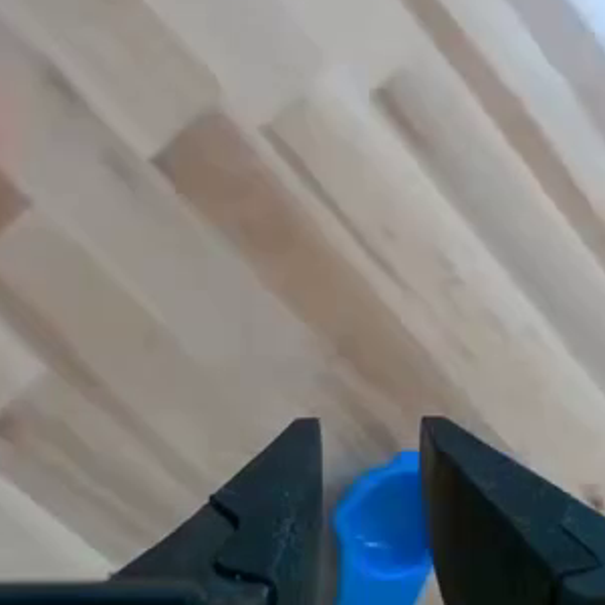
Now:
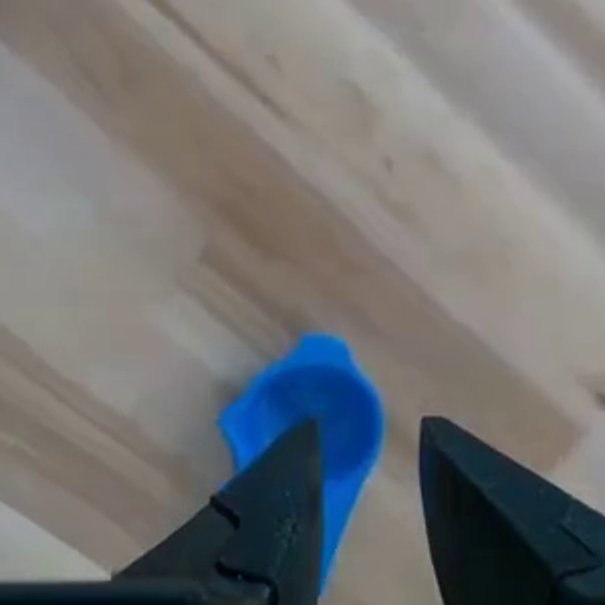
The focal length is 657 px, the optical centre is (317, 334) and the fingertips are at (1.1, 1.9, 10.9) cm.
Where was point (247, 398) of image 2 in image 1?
[348, 502]
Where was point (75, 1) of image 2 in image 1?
[249, 175]
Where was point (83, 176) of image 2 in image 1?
[240, 314]
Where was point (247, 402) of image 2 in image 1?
[348, 505]
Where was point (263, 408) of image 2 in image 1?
[361, 511]
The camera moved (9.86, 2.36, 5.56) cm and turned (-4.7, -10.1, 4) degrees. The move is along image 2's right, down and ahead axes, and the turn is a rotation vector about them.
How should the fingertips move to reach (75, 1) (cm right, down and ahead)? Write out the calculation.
Match in image 1: (249, 175)
Lens distortion: small
With the camera's turn undone = (249, 175) rotated by (4.7, 10.1, -4) degrees = (352, 119)
Shift in x = 352 - 75 = 277 px
Pixels from centre = 352 - 317 = 35 px
Depth = (focal length · move right - pixels from centre · move ahead) / shift = (657 · 9.86 - 35 · 5.56) / 277 = (6478.02 - 194.6) / 277 = 6283.42 / 277 = 22.7 cm
Right of the camera ≈ -8.5 cm
Down from the camera ≈ -11.6 cm
From the fingertips = (right, down, depth) - fingertips = (-8.5, -11.6, 22.7) - (1.1, 1.9, 10.9) = (-9.6, -13.5, 11.8) cm
Between the fingers? no
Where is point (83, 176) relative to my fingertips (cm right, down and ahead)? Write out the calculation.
Match in image 1: (240, 314)
Lens distortion: small
With the camera's turn undone = (240, 314) rotated by (4.7, 10.1, -4) degrees = (353, 261)
Shift in x = 353 - 83 = 270 px
Pixels from centre = 353 - 317 = 36 px
Depth = (focal length · move right - pixels from centre · move ahead) / shift = (657 · 9.86 - 36 · 5.56) / 270 = (6478.02 - 200.16) / 270 = 6277.86 / 270 = 23.3 cm
Right of the camera = (x - centre x) · depth / focal length = (83 - 317) · 23.3 / 657 = -8.3 cm
Down from the camera = (y - centre y) · depth / focal length = (176 - 334) · 23.3 / 657 = -5.6 cm
From the fingertips = (right, down, depth) - fingertips = (-8.3, -5.6, 23.3) - (1.1, 1.9, 10.9) = (-9.4, -7.5, 12.4) cm
Between the fingers? no
